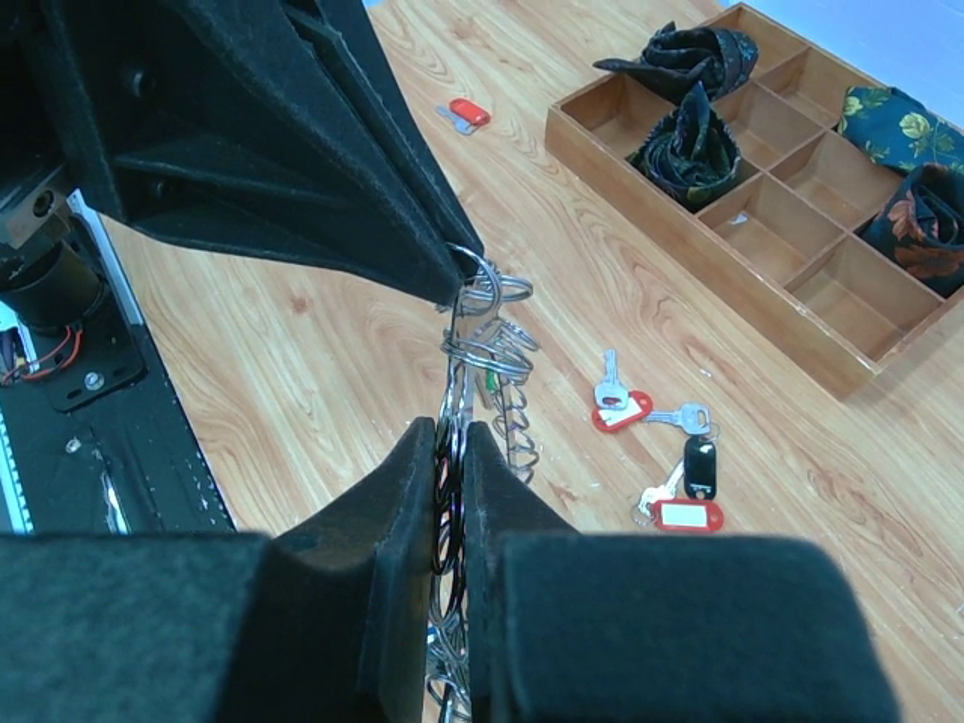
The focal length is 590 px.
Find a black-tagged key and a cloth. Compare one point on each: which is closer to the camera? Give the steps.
Black-tagged key: at (701, 451), depth ≈ 41.7 cm
Cloth: at (711, 56), depth ≈ 51.4 cm
Depths: 41.7 < 51.4
Answer: black-tagged key
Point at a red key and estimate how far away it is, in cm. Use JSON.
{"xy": [460, 106], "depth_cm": 59.9}
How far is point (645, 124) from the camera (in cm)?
56.3
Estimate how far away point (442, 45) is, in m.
0.651
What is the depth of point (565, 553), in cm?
3.3
